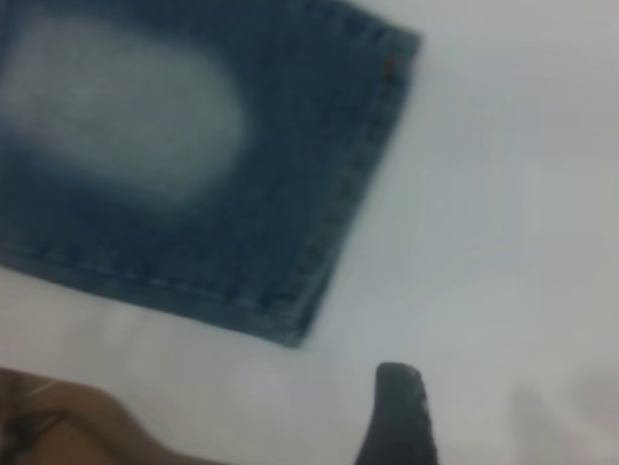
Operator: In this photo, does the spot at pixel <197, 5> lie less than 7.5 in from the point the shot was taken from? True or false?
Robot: False.
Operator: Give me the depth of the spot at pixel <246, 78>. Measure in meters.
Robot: 0.418
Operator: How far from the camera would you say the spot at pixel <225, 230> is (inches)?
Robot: 15.7
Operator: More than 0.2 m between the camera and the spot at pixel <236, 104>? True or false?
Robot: True.
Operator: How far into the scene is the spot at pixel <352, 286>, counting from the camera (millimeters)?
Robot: 383
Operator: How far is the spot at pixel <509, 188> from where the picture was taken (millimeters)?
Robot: 373
